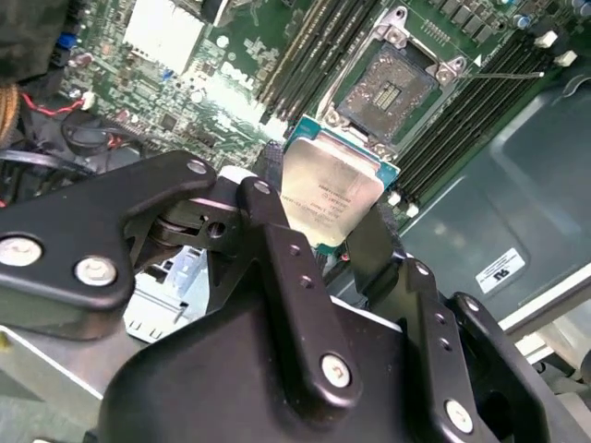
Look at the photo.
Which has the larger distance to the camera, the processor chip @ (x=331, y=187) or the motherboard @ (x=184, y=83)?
motherboard
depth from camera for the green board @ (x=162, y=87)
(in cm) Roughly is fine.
28
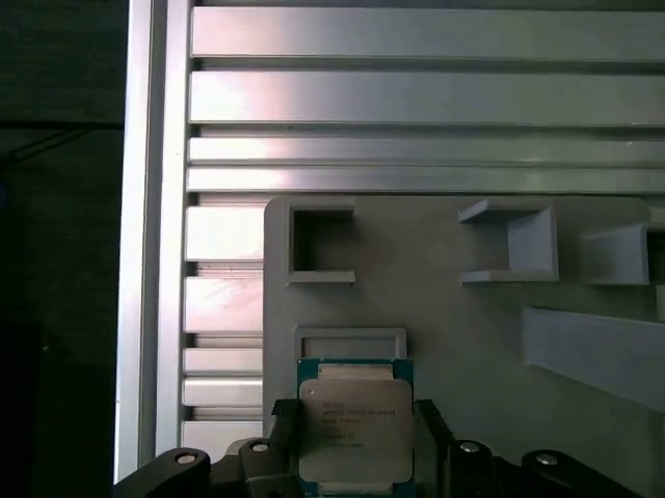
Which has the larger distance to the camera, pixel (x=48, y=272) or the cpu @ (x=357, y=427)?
pixel (x=48, y=272)
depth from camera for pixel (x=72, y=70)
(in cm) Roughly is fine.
111
